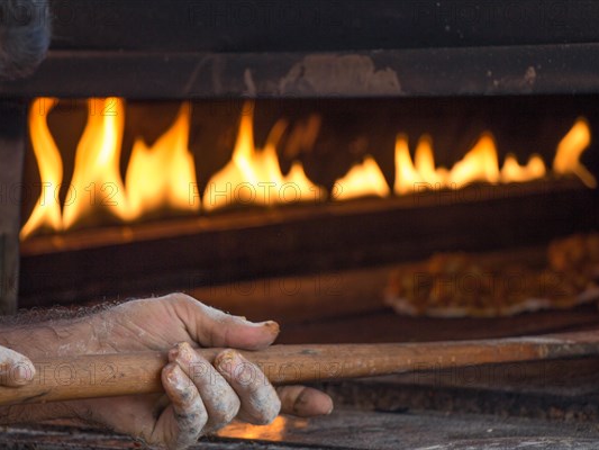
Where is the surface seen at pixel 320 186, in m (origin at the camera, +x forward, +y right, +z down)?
(7.52, 0.07, -0.14)

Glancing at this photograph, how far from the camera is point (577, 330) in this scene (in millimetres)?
5747

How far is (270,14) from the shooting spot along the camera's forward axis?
462 centimetres

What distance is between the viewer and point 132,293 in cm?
648

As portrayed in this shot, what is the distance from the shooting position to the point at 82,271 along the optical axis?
20.6 ft

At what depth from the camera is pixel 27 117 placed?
5341mm

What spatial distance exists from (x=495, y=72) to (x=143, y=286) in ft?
7.21

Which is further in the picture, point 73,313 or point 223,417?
point 73,313

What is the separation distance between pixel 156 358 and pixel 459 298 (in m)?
3.30

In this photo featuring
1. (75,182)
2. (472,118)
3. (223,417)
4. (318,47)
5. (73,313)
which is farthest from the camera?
(472,118)

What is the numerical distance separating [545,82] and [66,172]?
201 cm

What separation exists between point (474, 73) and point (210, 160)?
2435 mm

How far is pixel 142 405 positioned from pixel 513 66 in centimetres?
140

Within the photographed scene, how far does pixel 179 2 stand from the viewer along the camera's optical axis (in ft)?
15.1

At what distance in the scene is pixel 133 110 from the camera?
21.8 feet

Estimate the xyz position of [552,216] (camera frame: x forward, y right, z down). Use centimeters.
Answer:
(850, 100, -3)

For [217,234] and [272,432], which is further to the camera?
[217,234]

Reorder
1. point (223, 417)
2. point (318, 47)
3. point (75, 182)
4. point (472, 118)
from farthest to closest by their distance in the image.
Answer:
point (472, 118), point (75, 182), point (318, 47), point (223, 417)

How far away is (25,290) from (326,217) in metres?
1.65

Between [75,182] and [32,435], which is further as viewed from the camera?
[75,182]

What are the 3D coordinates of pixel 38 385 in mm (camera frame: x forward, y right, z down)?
(2948, -358, 220)

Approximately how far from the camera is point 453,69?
4.57 metres

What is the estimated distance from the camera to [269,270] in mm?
7189
